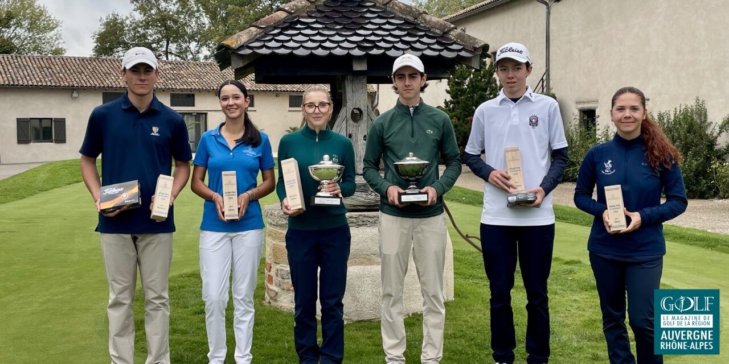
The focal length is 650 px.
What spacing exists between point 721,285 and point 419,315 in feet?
10.7

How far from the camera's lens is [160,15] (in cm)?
4472

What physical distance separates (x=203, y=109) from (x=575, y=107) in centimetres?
2041

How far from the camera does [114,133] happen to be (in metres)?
3.83

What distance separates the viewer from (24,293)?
266 inches

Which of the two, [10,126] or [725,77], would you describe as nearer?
[725,77]

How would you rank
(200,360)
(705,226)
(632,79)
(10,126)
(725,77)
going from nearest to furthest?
(200,360)
(705,226)
(725,77)
(632,79)
(10,126)

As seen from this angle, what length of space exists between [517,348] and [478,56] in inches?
98.2

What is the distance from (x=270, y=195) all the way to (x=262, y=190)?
10.8m

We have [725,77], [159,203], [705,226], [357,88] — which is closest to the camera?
[159,203]

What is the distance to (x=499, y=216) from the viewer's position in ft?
13.3

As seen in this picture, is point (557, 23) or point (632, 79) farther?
point (557, 23)

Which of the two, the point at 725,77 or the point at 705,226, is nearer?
the point at 705,226

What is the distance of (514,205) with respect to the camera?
3.98 metres

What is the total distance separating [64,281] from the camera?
7.30 m

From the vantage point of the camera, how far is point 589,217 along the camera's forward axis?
38.0 ft

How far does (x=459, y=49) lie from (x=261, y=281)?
367 centimetres

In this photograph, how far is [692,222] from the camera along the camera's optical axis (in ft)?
38.2

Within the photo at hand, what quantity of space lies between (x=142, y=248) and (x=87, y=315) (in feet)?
7.96

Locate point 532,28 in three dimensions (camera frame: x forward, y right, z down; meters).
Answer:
(22.86, 5.91, -5.39)

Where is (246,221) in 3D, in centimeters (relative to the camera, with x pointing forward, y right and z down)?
(407, -74, 25)

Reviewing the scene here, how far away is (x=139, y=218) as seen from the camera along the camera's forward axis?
3.88 metres

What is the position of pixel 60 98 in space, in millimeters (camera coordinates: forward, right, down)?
(31969, -14943, -4124)
